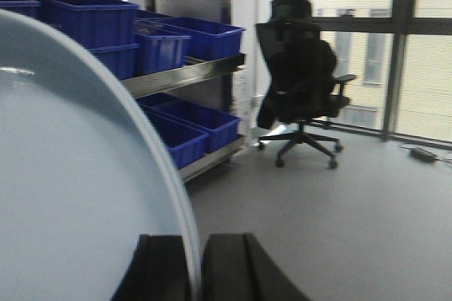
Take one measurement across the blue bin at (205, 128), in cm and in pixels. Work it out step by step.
True span ≈ 47.6 cm
Endpoints: (163, 114), (235, 138)
Span in the image = √((235 - 163)² + (138 - 114)²) = 76 px
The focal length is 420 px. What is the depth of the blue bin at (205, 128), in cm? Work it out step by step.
Distance from the camera = focal length × true span / span in the image = 420 × 47.6 / 76 = 263.1 cm
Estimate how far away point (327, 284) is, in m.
1.702
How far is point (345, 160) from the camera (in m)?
2.940
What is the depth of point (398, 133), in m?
3.218
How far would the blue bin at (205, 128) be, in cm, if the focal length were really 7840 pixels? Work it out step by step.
Distance from the camera = focal length × true span / span in the image = 7840 × 47.6 / 76 = 4910.3 cm
